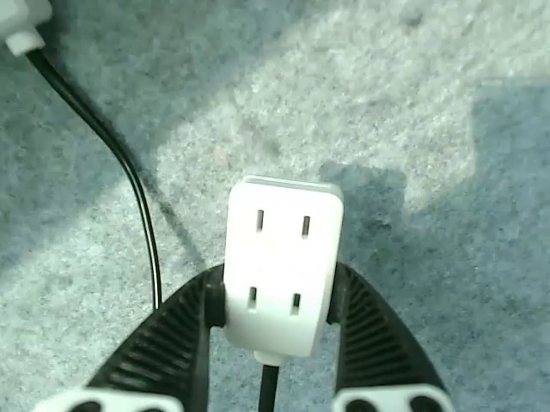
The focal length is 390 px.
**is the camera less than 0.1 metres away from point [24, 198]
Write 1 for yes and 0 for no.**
0

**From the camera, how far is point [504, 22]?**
0.135 metres

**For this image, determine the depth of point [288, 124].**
0.154 metres

